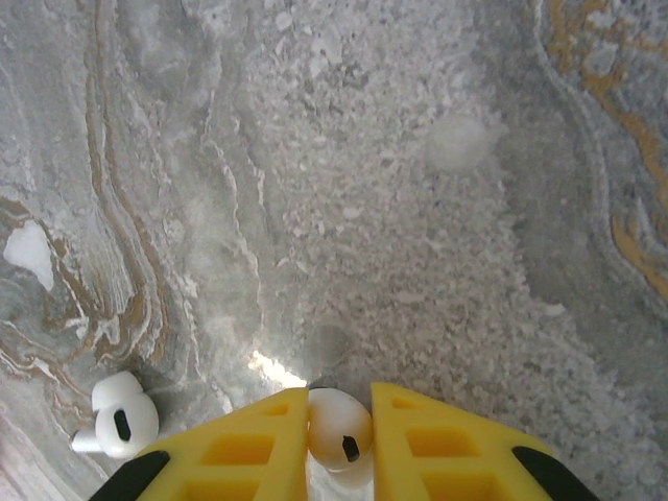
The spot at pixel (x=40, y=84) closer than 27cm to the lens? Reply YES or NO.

YES

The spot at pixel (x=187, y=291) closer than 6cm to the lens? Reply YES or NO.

NO

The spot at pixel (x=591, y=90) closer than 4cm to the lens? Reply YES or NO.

NO

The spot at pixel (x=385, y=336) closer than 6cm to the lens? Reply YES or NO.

NO

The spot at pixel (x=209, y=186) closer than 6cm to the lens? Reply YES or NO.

NO

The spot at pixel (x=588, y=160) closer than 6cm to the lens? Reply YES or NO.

NO

